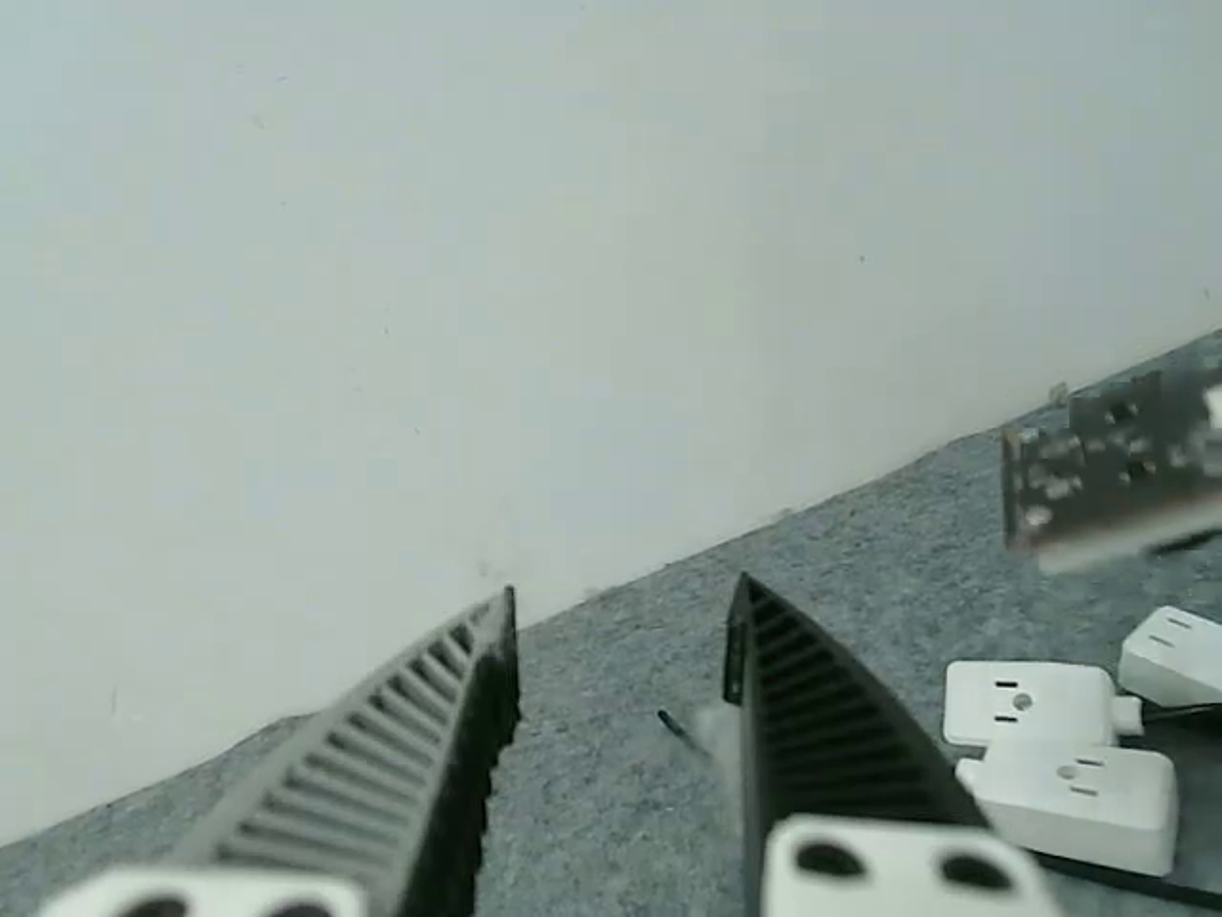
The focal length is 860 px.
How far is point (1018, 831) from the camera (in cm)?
24.7
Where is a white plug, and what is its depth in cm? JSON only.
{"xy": [1089, 803], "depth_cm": 23.6}
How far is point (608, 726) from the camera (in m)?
0.365
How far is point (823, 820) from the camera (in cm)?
8.2
